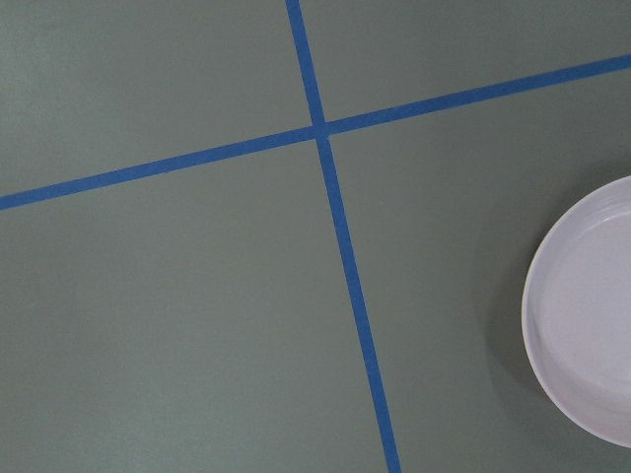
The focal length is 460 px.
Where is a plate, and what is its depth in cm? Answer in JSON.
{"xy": [592, 335], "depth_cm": 34.2}
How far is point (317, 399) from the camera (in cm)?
35.6
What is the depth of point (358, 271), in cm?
35.1
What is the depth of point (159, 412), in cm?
35.9
